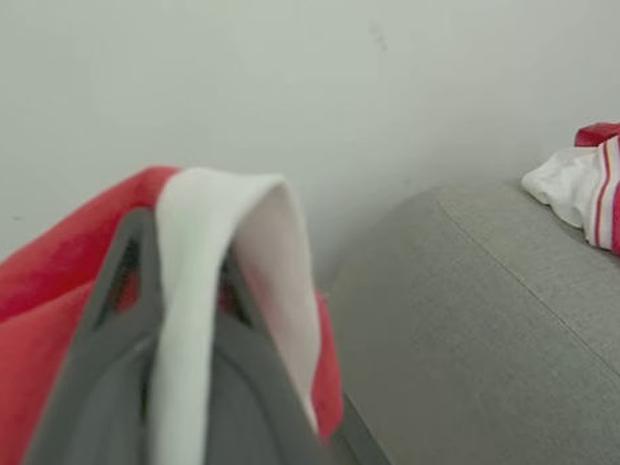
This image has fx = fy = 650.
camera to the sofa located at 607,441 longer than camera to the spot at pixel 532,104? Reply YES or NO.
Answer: NO
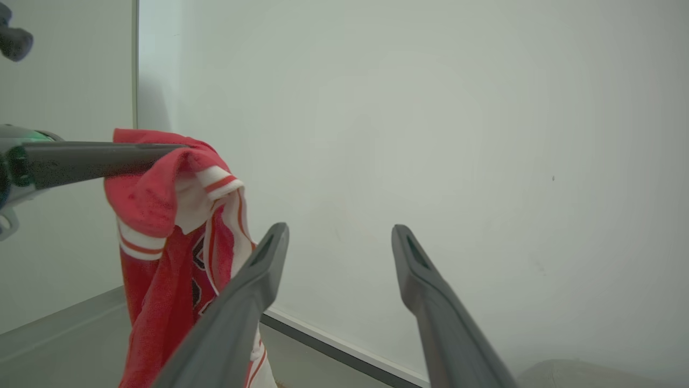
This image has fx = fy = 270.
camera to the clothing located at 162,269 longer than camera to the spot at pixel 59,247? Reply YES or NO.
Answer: NO
